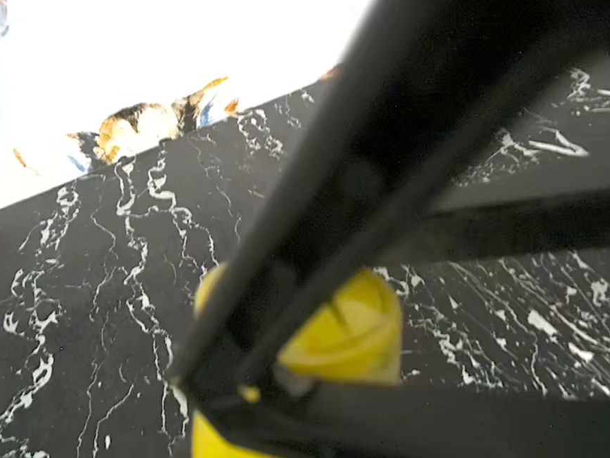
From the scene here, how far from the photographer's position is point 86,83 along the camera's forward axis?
0.549 metres

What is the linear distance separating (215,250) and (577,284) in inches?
11.41

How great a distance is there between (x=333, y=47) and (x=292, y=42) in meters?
0.065

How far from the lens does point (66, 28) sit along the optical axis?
0.511m

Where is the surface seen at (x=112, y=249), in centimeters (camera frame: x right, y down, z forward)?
(-18.9, 1.7, 45.7)

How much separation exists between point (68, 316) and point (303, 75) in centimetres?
42.7

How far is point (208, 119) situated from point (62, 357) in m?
0.355

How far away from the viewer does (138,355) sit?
36.9 cm

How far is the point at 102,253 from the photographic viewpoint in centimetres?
45.7

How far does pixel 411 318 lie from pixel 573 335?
10.4 centimetres

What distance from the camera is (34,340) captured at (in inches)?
15.56

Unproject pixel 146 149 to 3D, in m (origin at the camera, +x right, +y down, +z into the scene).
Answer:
(-0.214, -0.101, 0.622)

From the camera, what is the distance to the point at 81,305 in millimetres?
414

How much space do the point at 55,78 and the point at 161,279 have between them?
287 millimetres

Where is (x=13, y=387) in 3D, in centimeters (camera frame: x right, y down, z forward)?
(-22.6, 11.3, 36.6)

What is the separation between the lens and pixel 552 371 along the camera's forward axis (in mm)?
313

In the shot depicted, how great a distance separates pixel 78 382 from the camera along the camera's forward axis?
1.179 feet

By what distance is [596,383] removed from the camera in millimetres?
303
